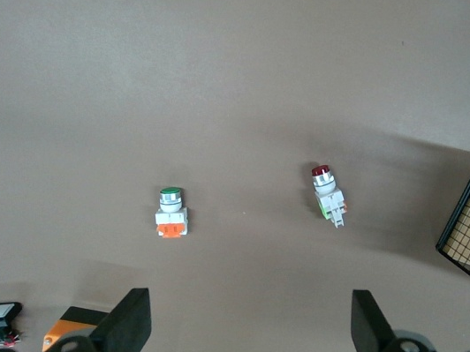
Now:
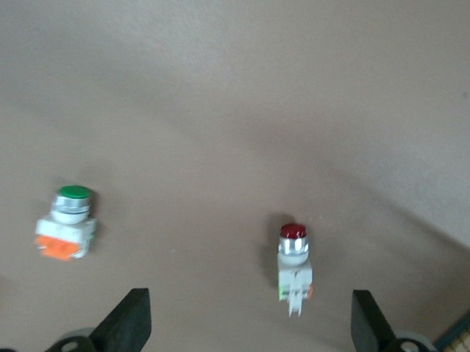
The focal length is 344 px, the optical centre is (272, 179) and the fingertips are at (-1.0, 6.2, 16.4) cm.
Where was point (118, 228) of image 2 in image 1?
[203, 208]
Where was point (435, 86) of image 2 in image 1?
[381, 43]
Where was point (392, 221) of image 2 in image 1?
[385, 145]
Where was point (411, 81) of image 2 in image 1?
[364, 46]
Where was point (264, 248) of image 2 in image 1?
[305, 191]
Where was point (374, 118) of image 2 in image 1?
[348, 79]
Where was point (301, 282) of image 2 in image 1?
[336, 202]
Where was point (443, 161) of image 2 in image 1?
[404, 92]
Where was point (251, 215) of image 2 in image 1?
[288, 171]
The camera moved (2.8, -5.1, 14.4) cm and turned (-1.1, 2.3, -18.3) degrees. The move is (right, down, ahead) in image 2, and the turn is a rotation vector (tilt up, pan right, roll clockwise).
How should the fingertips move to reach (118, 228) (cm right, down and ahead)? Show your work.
Match in image 1: (203, 208)
Lens distortion: small
With the camera's turn undone = (203, 208) rotated by (1.1, -2.3, 18.3) degrees = (184, 176)
Parallax in x = 184 − 118 = 66 px
Pixels from centre = 184 − 272 = -88 px
Depth = (focal length × move right − pixels from centre × move ahead) ÷ parallax = (344 × 2.8 − (-88) × 14.4) ÷ 66 = (963.2 − (-1267.2)) ÷ 66 = 2230.4 ÷ 66 = 33.8 cm
Right of the camera = (x − centre x) × depth ÷ focal length = (118 − 272) × 33.8 ÷ 344 = -15.1 cm
Down from the camera = (y − centre y) × depth ÷ focal length = (228 − 179) × 33.8 ÷ 344 = 4.8 cm
Offset = (right, down, depth) − fingertips = (-15.1, 4.8, 33.8) − (-1.0, 6.2, 16.4) = (-14.1, -1.4, 17.4) cm
Between the fingers? no
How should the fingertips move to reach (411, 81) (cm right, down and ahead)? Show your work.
Match in image 1: (364, 46)
Lens distortion: small
With the camera's turn undone = (364, 46) rotated by (1.1, -2.3, 18.3) degrees = (388, 74)
Parallax in x = 388 − 411 = -23 px
Pixels from centre = 388 − 272 = 116 px
Depth = (focal length × move right − pixels from centre × move ahead) ÷ parallax = (344 × 2.8 − 116 × 14.4) ÷ (-23) = (963.2 − 1670.4) ÷ (-23) = -707.2 ÷ (-23) = 30.7 cm
Right of the camera = (x − centre x) × depth ÷ focal length = (411 − 272) × 30.7 ÷ 344 = 12.4 cm
Down from the camera = (y − centre y) × depth ÷ focal length = (81 − 179) × 30.7 ÷ 344 = -8.7 cm
Offset = (right, down, depth) − fingertips = (12.4, -8.7, 30.7) − (-1.0, 6.2, 16.4) = (13.4, -14.9, 14.3) cm
Between the fingers? no
